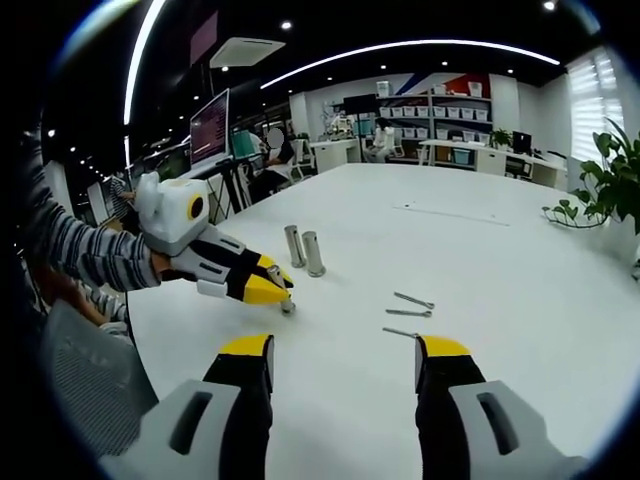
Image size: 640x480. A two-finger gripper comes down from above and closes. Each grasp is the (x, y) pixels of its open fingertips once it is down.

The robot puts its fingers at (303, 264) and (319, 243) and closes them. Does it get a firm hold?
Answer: Yes

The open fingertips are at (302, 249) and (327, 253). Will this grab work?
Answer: Yes

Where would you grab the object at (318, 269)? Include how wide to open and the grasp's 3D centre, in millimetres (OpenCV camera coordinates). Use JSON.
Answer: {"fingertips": [[301, 248], [327, 257]], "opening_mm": 50, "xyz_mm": [-26, 12, 298]}

